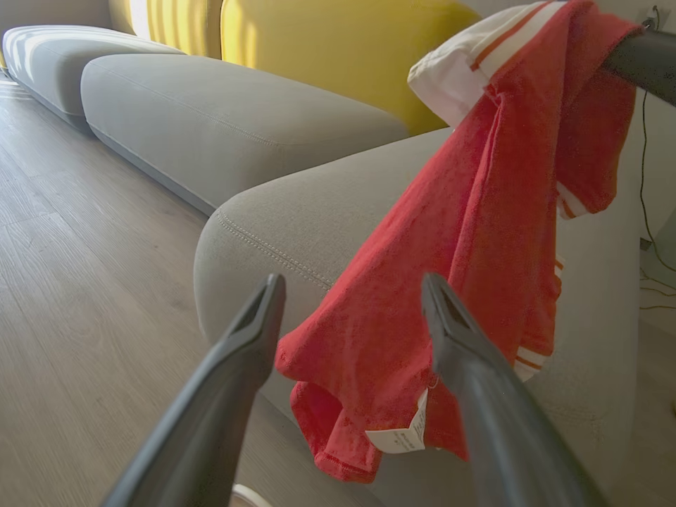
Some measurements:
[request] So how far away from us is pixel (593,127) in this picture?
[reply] 7.3in
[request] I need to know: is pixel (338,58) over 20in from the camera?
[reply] Yes
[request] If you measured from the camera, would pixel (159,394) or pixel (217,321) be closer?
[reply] Pixel (217,321)
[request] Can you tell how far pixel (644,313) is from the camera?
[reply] 37.3in
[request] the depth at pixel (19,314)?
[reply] 28.7in
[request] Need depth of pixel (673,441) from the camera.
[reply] 24.6in
